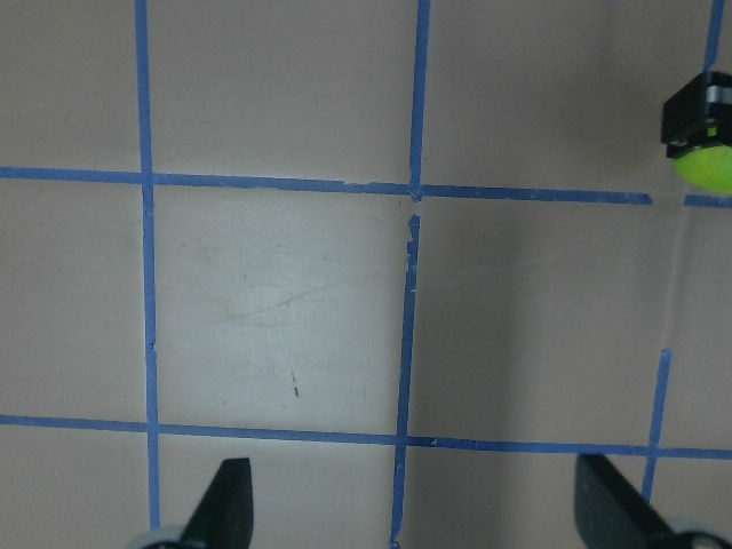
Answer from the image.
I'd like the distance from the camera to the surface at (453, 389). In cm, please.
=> Roughly 50.1 cm.
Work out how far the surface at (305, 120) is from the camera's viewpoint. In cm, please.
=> Roughly 46.1 cm.
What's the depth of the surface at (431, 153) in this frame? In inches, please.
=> Roughly 18.2 in.
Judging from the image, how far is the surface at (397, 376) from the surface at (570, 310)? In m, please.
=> Roughly 0.170 m.
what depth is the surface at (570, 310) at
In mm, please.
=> Roughly 485 mm.
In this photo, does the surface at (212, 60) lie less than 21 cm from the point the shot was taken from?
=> No.
